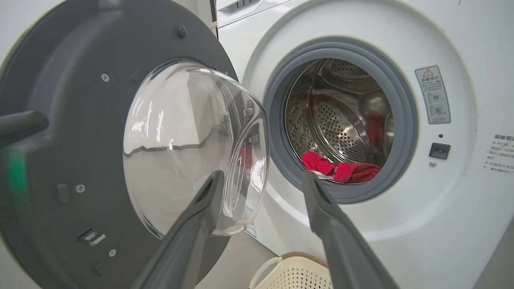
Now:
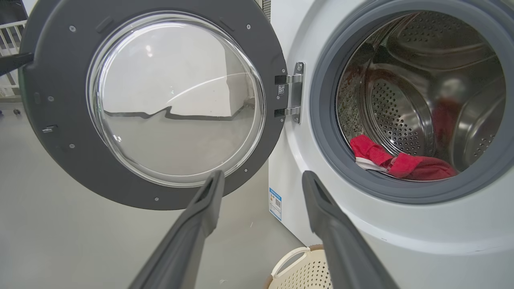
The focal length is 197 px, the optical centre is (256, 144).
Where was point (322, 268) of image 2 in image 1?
[296, 274]
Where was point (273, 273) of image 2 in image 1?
[251, 287]
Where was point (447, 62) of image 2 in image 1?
[369, 85]
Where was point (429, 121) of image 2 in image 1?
[364, 132]
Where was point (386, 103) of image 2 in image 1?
[330, 121]
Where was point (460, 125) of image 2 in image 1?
[387, 133]
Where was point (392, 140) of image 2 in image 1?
[340, 151]
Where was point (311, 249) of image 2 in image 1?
[283, 257]
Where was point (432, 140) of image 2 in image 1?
[370, 148]
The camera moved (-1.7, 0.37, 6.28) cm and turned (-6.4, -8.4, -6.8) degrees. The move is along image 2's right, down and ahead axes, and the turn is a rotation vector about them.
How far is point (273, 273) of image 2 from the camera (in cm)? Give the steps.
In image 1: (251, 287)
Lens distortion: small
With the camera's turn undone = (251, 287) rotated by (6.4, 8.4, 6.8) degrees = (265, 256)
Shift in y = 256 − 273 = -17 px
Pixels from centre = 256 − 144 = 112 px
Depth = (focal length × move down − pixels from centre × move ahead) ÷ shift = (197 × 0.37 − 112 × 6.28) ÷ (-17) = (72.89 − 703.36) ÷ (-17) = -630.47 ÷ (-17) = 37.1 cm
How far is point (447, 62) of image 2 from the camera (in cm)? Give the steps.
In image 1: (369, 85)
Lens distortion: too large to triangulate
Depth ≈ 46.5 cm
